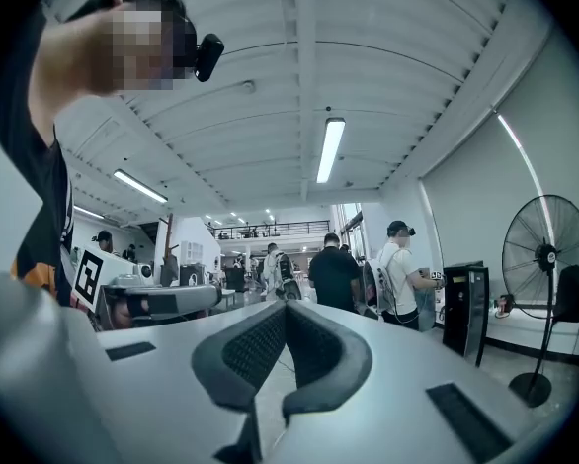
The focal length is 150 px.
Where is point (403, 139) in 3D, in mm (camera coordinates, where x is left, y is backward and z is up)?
(-1766, -1714, 1399)

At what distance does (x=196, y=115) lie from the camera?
1.249m

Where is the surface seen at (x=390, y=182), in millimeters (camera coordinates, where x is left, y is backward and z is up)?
(-2264, -2835, 1085)

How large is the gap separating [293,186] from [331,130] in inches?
71.21

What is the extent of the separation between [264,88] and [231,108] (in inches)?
16.75

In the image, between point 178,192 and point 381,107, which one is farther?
point 178,192

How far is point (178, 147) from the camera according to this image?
5.452ft

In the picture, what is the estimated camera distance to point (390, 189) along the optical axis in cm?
293.0

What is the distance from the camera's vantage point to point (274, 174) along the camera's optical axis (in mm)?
2614

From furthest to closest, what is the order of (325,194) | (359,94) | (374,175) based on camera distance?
(325,194) > (374,175) > (359,94)

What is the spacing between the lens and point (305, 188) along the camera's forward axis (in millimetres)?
2912

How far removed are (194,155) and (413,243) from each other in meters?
4.188

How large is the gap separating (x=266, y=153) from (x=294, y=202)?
5.015 feet

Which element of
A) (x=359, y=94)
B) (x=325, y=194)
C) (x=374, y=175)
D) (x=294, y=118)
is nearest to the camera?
(x=359, y=94)

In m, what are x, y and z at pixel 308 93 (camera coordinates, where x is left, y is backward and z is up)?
(-0.192, -1.125, 1.363)

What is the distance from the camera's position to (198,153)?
1.861 metres

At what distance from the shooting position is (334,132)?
132.1 cm

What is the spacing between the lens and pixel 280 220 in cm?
506.8

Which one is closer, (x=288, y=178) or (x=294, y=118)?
(x=294, y=118)

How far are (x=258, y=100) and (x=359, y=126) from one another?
1284 millimetres

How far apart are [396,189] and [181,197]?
15.989ft

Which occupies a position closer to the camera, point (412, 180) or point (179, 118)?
point (179, 118)

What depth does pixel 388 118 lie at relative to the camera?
1385 millimetres
